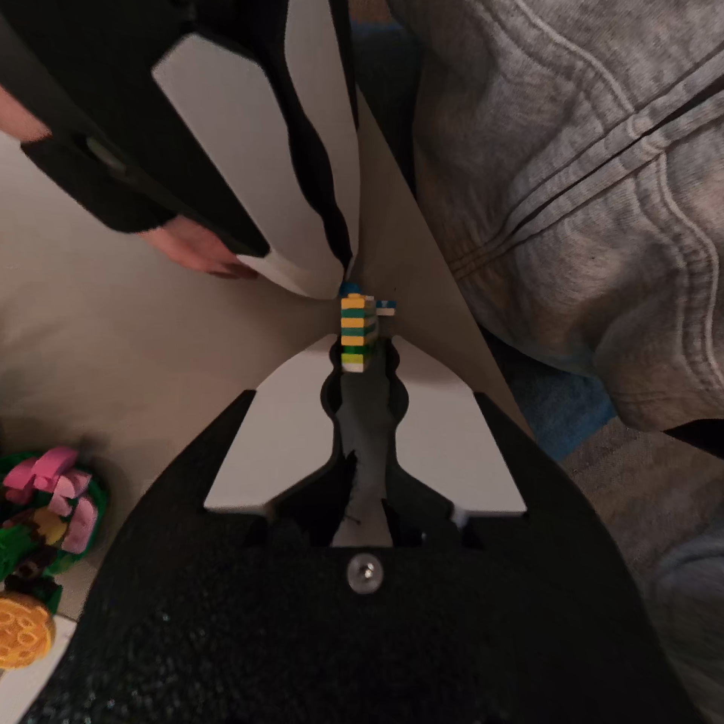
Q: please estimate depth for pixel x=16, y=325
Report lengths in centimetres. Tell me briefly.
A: Looks like 13.2cm.
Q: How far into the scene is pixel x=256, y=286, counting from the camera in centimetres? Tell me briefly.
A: Somewhere near 14.2cm.
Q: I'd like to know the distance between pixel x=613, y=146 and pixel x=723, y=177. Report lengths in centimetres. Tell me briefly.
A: Approximately 3.1cm.
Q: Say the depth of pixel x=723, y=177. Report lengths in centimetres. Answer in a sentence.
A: It's 8.8cm away.
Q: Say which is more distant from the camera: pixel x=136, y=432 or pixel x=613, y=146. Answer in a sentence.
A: Pixel x=136, y=432, it's more distant.
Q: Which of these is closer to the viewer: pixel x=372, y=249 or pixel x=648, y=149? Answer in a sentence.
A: The closer one is pixel x=648, y=149.
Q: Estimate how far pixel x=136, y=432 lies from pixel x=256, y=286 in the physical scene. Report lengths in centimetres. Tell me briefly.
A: roughly 8.6cm
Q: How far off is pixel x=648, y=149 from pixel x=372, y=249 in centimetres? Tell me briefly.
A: ~10.1cm
